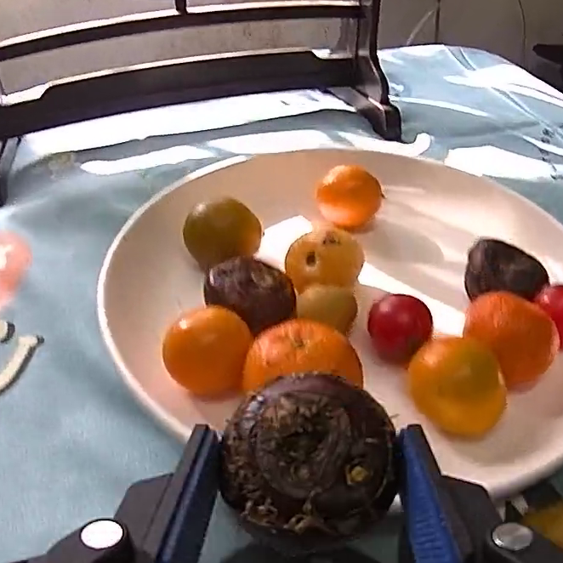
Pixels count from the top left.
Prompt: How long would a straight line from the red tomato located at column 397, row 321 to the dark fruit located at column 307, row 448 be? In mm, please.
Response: 122 mm.

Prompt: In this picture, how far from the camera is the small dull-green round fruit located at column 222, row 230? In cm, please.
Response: 26.2 cm.

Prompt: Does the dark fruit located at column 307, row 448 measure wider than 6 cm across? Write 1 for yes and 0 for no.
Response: 0

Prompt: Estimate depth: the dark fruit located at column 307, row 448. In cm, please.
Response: 10.9 cm.

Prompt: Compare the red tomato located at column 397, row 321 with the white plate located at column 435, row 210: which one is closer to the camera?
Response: The red tomato.

